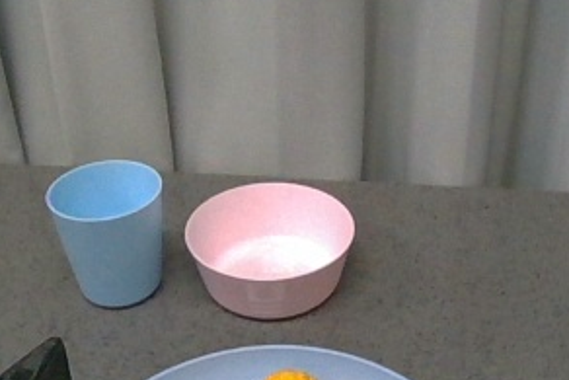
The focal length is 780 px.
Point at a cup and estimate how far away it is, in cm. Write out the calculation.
Position in the image: (112, 193)
Opposite edges: (102, 162), (106, 306)
Span in the image = sqrt((106 - 102)**2 + (306 - 162)**2) = 144 px
True span ~ 10.4 cm
Depth = focal length * true span / span in the image = 780 * 10.4 / 144 = 56.3 cm
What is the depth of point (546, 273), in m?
0.58
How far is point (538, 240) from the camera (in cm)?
62.4
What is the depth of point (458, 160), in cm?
68.6
